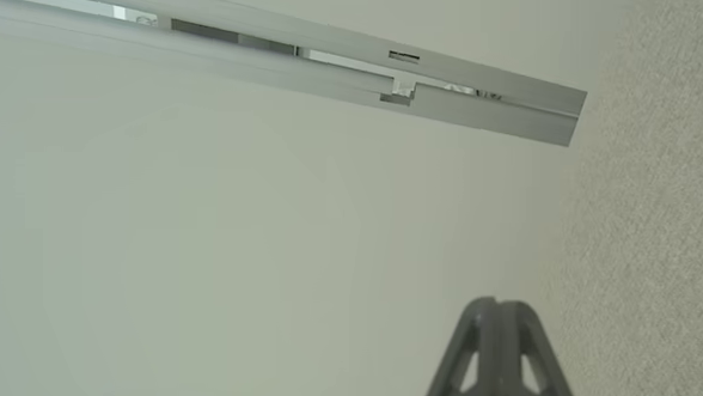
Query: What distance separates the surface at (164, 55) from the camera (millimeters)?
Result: 693 mm
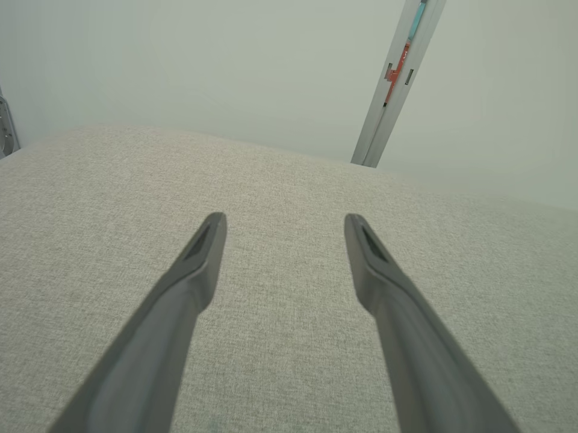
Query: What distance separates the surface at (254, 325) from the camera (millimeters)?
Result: 211 mm
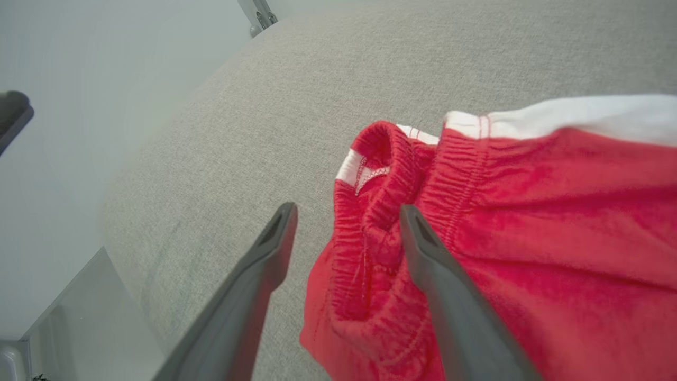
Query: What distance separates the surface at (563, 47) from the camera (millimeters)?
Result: 199 mm
